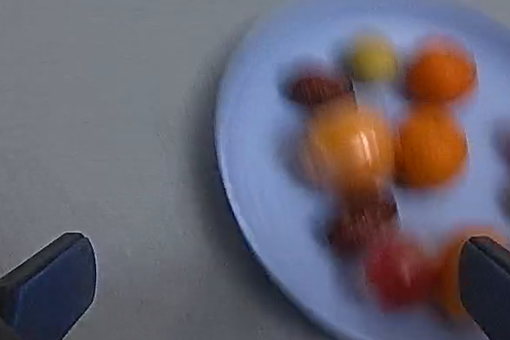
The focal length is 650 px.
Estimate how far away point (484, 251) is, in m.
0.132
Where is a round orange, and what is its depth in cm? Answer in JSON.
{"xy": [431, 144], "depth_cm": 27.6}
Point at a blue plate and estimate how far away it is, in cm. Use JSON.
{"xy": [282, 214], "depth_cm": 26.4}
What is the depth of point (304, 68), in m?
0.303
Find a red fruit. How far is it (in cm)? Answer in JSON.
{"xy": [402, 273], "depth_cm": 23.9}
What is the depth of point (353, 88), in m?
0.305
